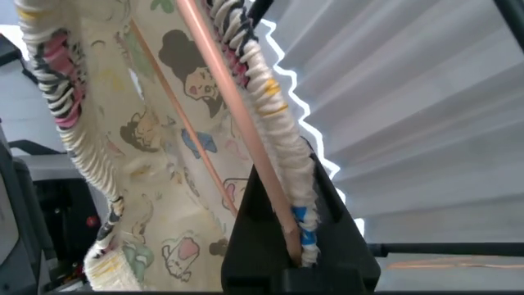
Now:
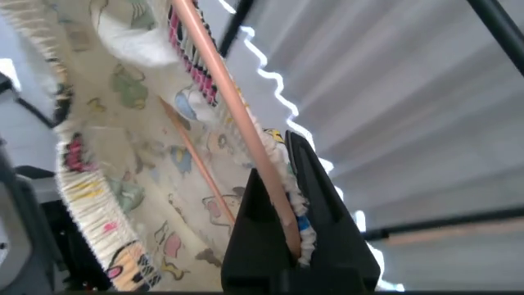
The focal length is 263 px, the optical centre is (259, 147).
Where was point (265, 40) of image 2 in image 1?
[286, 35]
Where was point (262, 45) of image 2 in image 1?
[282, 39]
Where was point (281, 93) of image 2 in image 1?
[294, 91]
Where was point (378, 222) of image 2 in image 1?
[378, 234]
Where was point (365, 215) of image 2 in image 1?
[365, 224]
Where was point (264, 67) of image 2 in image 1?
[280, 63]
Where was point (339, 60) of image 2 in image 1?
[358, 64]
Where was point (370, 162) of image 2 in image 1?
[377, 173]
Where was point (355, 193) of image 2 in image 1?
[358, 200]
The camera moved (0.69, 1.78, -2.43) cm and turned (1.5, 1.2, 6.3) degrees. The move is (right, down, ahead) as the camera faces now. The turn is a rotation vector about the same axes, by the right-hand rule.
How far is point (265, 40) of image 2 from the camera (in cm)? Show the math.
Match in image 1: (286, 35)
Lens distortion: small
Without the rotation = (286, 35) rotated by (-1.5, -1.2, -6.3) degrees = (268, 41)
Disparity in x = 268 - 265 = 3 px, too small to triangulate
Estimated depth ≈ 148.1 cm
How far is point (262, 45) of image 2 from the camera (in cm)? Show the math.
Match in image 1: (282, 39)
Lens distortion: small
Without the rotation = (282, 39) rotated by (-1.5, -1.2, -6.3) degrees = (265, 46)
Disparity in x = 265 - 262 = 3 px, too small to triangulate
Estimated depth ≈ 150.9 cm
